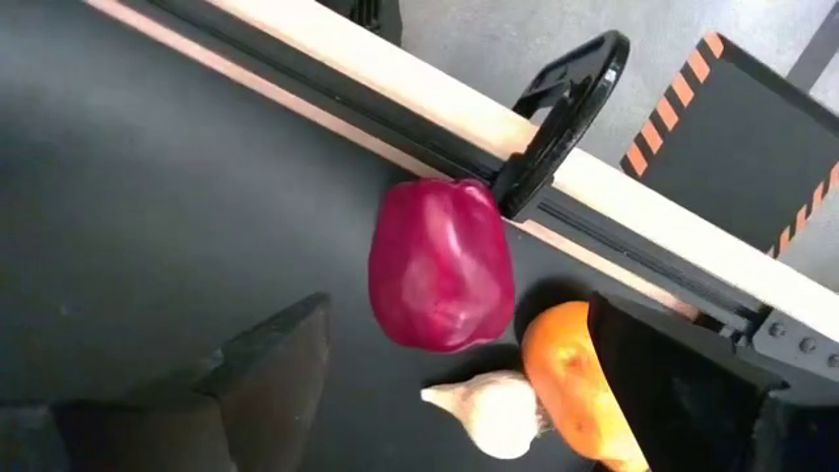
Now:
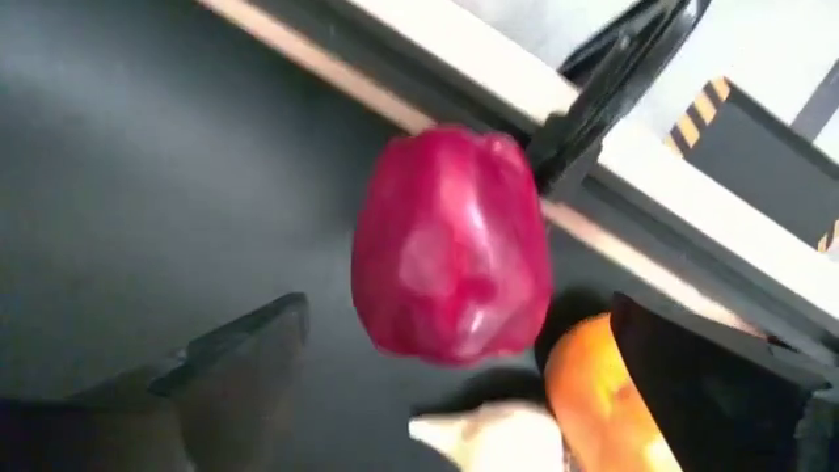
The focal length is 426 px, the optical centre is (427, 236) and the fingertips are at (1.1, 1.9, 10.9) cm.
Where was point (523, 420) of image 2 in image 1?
[505, 385]
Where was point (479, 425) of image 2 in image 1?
[472, 390]
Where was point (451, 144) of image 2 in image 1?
[433, 194]
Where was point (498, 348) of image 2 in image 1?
[477, 339]
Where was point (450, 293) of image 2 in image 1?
[438, 305]
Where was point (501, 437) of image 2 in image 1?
[489, 399]
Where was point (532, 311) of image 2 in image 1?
[502, 312]
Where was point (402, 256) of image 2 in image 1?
[403, 279]
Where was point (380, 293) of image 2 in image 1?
[390, 303]
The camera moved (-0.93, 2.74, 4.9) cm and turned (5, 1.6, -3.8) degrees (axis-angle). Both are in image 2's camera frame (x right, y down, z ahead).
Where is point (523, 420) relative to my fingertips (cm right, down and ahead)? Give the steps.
In image 1: (505, 385)
Lens distortion: small
Without the rotation = (505, 385) rotated by (-5, -1.6, 3.8) degrees = (484, 432)
Shift in x = 484 - 523 = -39 px
Pixels from centre = 484 - 427 = 57 px
Depth = (focal length * move right - pixels from centre * move ahead) / shift = (426 * (-0.93) - 57 * 4.9) / (-39) = (-396.18 - 279.3) / (-39) = -675.48 / (-39) = 17.3 cm
Right of the camera = (x - centre x) * depth / focal length = (523 - 427) * 17.3 / 426 = 3.9 cm
Down from the camera = (y - centre y) * depth / focal length = (420 - 236) * 17.3 / 426 = 7.5 cm
Offset = (right, down, depth) - fingertips = (3.9, 7.5, 17.3) - (1.1, 1.9, 10.9) = (2.8, 5.6, 6.4) cm
Is that point where the fingertips would close? no
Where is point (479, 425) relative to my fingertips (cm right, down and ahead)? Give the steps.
In image 1: (472, 390)
Lens distortion: small
Without the rotation = (472, 390) rotated by (-5, -1.6, 3.8) degrees = (450, 435)
Shift in x = 450 - 479 = -29 px
Pixels from centre = 450 - 427 = 23 px
Depth = (focal length * move right - pixels from centre * move ahead) / shift = (426 * (-0.93) - 23 * 4.9) / (-29) = (-396.18 - 112.7) / (-29) = -508.88 / (-29) = 17.5 cm
Right of the camera = (x - centre x) * depth / focal length = (479 - 427) * 17.5 / 426 = 2.1 cm
Down from the camera = (y - centre y) * depth / focal length = (425 - 236) * 17.5 / 426 = 7.8 cm
Offset = (right, down, depth) - fingertips = (2.1, 7.8, 17.5) - (1.1, 1.9, 10.9) = (1.0, 5.9, 6.6) cm
Is that point where the fingertips would close? no
